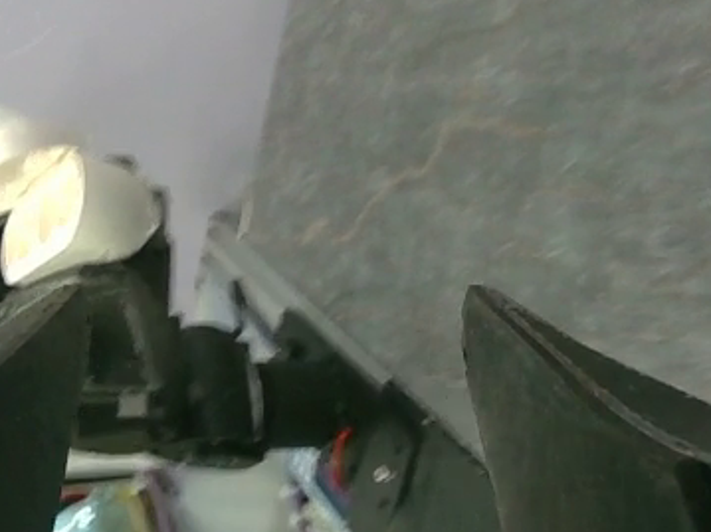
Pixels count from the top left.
What's the depth of the surface at <317, 178> in this frame?
Answer: 62.9 cm or so.
For this image, determine the depth of the surface at <414, 295>.
Answer: It's 51.1 cm away.
Give an estimate of the distance between the surface at <369, 414> and the surface at <317, 178>.
Answer: 20.0 cm
What's the depth to the surface at <323, 360>?
Answer: Approximately 57.7 cm.
